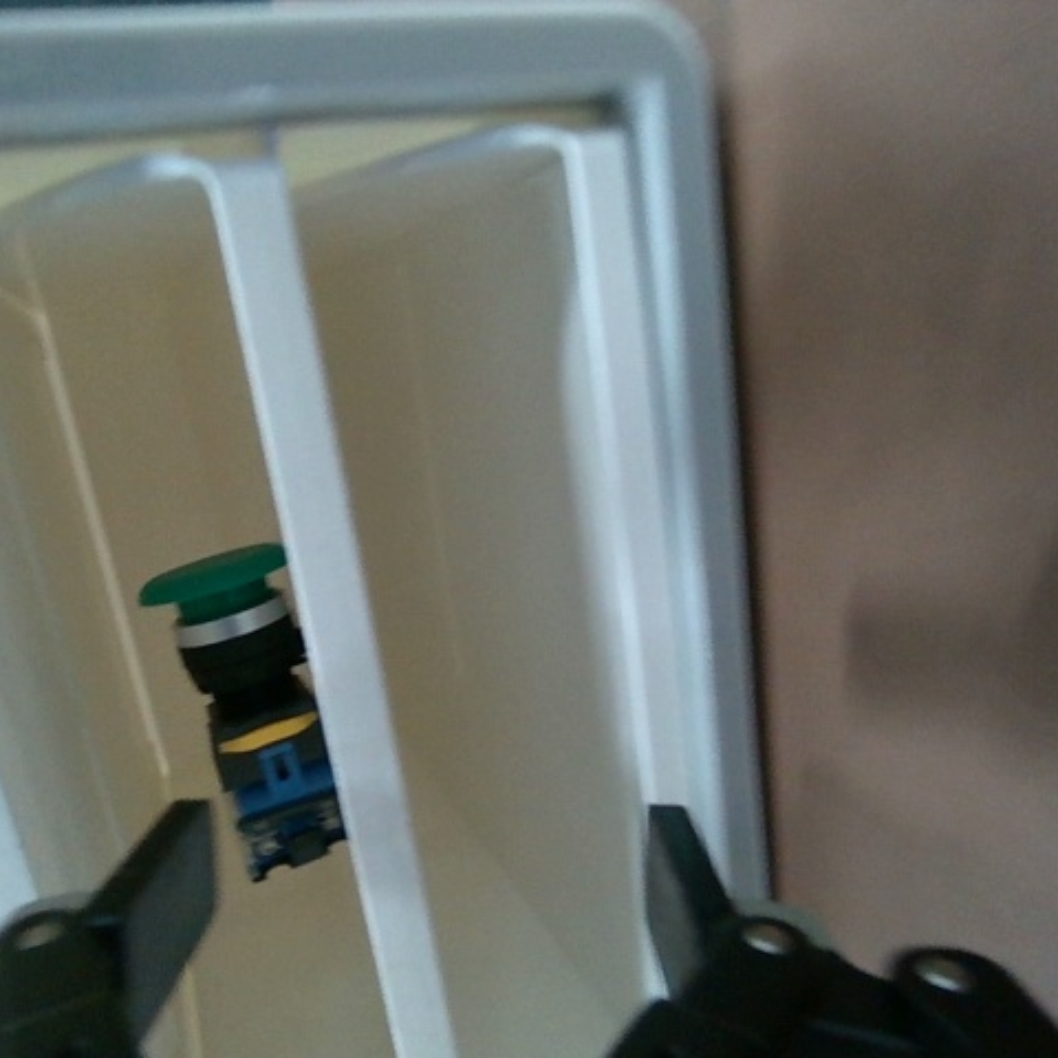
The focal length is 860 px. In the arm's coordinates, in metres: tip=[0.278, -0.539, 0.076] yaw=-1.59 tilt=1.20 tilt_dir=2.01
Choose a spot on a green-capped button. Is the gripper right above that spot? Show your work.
Green-capped button: at (241, 704)
Where the gripper would land: (716, 756)
Gap right in the image ≈ -0.069 m
Gap up in the image ≈ -0.005 m (as if seen from straight overhead; perspective puts the point's pixel above the landing spot)
Image right, in the arm's axes = (cos(yaw), sin(yaw)) = (cos(-1.59), sin(-1.59)) = (-0.019, -1.000)
Image up, in the arm's axes = (-sin(yaw), cos(yaw)) = (1.000, -0.019)
Move = gap right × image right + gap up × image up = -0.069 × (-0.019, -1.000) + (-0.005) × (1.000, -0.019) = (-0.004, 0.069) m
New position = tip + move = (0.278, -0.539) + (-0.004, 0.069) = (0.274, -0.470) m
Length of the move = √((-0.004)² + 0.069²) = 0.069 m
Lined up (within 0.02 m)? 0.069 ≥ 0.02, so no
